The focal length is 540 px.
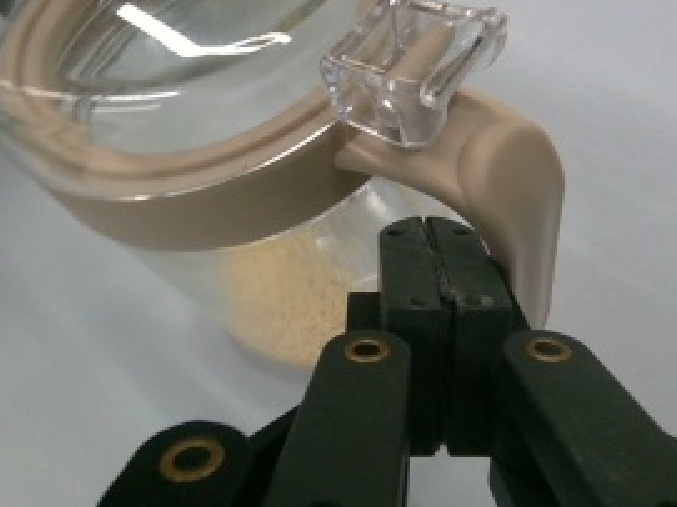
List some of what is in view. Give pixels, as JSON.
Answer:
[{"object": "clear clasp", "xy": [415, 66]}]

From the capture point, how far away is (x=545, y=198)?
0.284 ft

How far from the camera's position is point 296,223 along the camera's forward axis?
0.292 feet

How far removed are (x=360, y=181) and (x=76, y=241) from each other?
0.502ft

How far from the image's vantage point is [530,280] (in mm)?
85

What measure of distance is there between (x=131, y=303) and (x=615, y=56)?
7.35 inches

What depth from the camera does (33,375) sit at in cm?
18.3

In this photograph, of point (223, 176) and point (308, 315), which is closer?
point (223, 176)

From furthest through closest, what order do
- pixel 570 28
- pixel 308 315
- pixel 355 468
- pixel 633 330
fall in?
1. pixel 570 28
2. pixel 308 315
3. pixel 633 330
4. pixel 355 468

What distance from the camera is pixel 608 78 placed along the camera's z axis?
0.177 metres

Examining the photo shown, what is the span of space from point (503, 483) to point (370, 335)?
0.087 feet

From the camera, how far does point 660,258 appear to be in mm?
145

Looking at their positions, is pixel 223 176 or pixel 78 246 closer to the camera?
pixel 223 176

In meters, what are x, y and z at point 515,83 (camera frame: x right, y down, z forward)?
(0.063, -0.061, 0.187)

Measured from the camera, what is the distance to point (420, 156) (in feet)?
0.259

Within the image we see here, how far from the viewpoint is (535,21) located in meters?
0.198

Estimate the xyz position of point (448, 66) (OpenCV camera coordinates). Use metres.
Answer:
(0.014, -0.024, 0.068)

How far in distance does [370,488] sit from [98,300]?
0.536 feet
